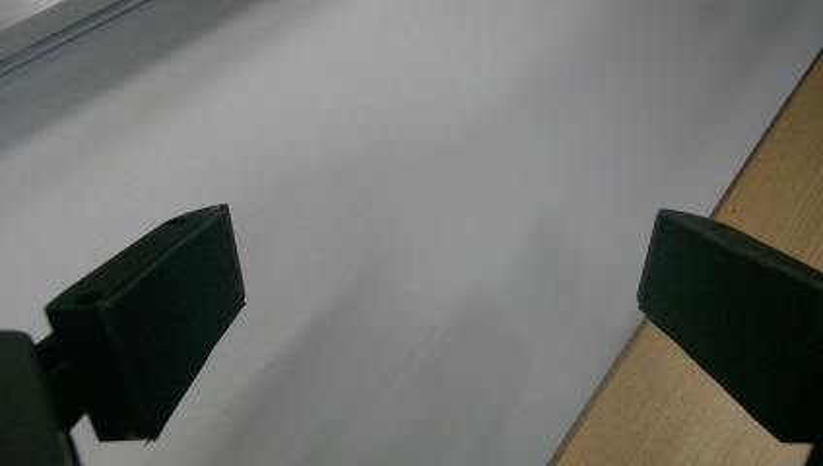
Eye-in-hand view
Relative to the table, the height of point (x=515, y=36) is 0 cm.
